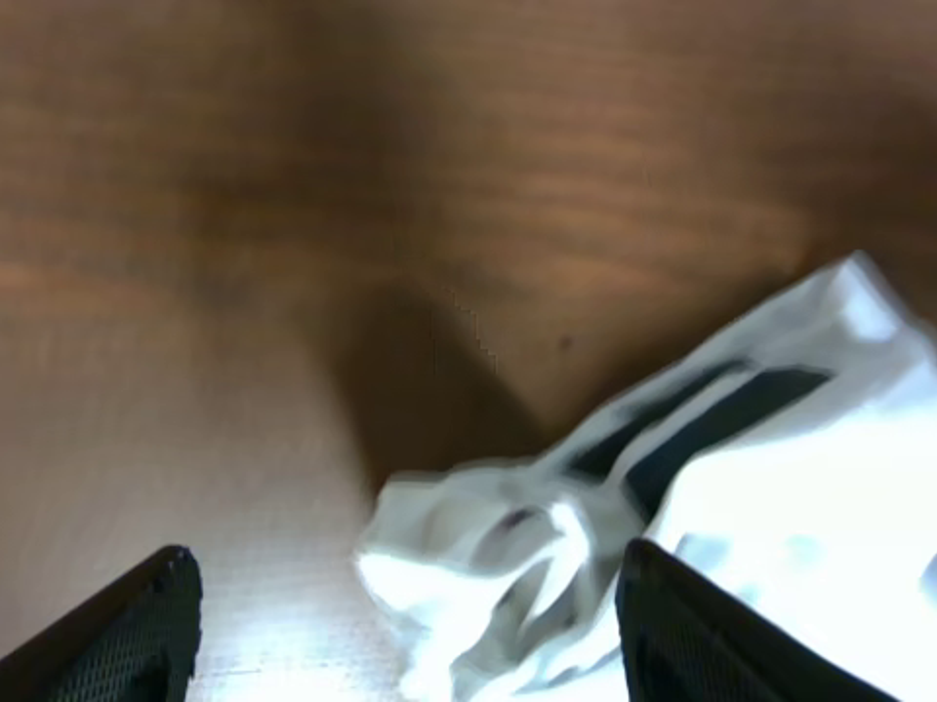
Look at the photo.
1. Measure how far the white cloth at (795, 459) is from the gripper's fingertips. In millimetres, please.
127 mm
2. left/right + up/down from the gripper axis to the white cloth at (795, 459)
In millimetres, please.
right 106 mm / down 26 mm
